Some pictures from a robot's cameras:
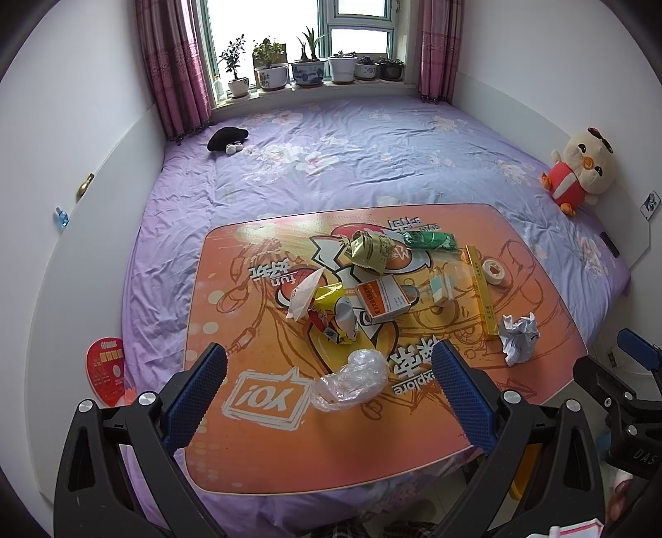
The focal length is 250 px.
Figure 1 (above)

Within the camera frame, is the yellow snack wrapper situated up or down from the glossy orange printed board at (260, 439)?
up
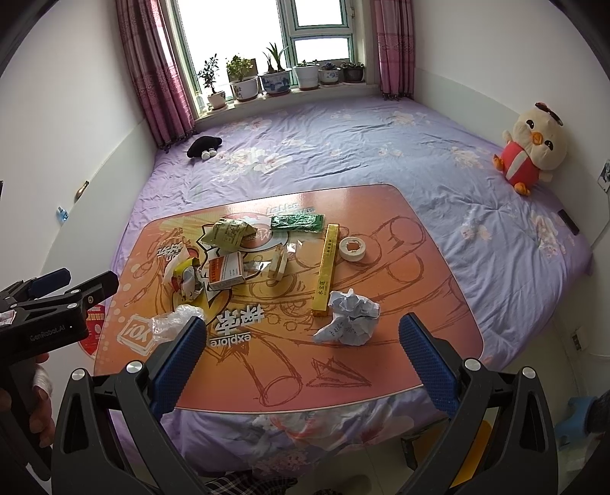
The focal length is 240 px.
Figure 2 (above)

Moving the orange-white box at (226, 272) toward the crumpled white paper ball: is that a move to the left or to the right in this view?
right
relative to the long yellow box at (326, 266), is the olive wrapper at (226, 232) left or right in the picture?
left
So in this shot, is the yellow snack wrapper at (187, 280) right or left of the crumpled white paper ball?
left
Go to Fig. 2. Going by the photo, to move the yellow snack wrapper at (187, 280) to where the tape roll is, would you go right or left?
right
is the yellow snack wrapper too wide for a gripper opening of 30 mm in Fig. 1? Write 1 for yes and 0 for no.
1
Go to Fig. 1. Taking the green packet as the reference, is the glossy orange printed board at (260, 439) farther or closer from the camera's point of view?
closer
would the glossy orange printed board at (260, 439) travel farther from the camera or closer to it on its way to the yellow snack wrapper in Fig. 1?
farther
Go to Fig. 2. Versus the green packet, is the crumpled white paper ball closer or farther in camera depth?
closer
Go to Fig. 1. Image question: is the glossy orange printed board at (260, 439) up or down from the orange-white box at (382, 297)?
down
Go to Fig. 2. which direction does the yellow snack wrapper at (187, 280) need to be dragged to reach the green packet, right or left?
right
